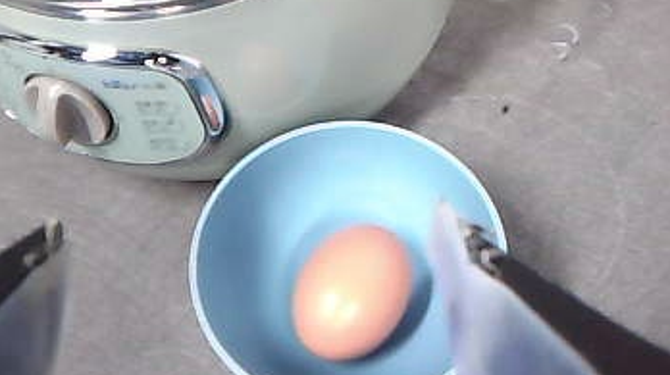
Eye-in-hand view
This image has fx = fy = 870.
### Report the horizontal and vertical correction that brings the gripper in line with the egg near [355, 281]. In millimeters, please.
right by 38 mm, down by 125 mm

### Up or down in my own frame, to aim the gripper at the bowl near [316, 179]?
down

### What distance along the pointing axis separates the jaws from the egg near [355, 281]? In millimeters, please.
171 mm

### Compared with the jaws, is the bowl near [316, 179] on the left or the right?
right

